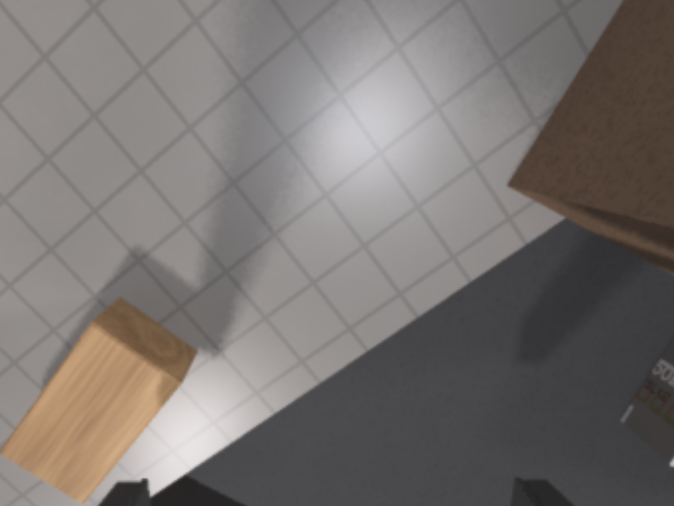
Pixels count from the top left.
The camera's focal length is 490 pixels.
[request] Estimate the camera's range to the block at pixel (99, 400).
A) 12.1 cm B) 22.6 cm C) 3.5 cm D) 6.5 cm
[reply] A)
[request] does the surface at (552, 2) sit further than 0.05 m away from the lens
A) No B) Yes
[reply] B)
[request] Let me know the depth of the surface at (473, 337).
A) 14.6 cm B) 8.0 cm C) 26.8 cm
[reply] A)
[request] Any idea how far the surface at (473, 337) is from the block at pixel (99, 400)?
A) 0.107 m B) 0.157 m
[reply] A)
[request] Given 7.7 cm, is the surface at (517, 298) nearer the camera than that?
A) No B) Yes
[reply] A)
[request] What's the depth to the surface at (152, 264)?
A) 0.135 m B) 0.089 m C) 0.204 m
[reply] A)
